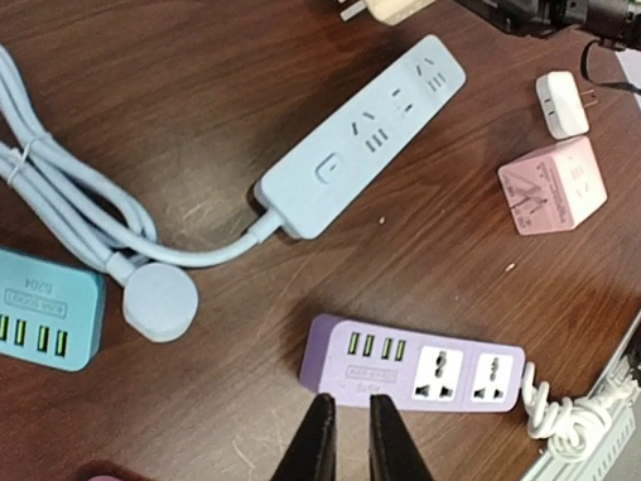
(1) To widen the gap between the light blue power strip and the pink charger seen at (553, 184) by moving only the pink charger, should it be shoved left or right in the image?
Solution: right
(2) Cropping steadily from the left border, which object starts losing pixels first: the pink charger or the light blue power strip?
Solution: the light blue power strip
(3) Does the light blue power strip fail to be nearer the camera than the pink charger?
Solution: no
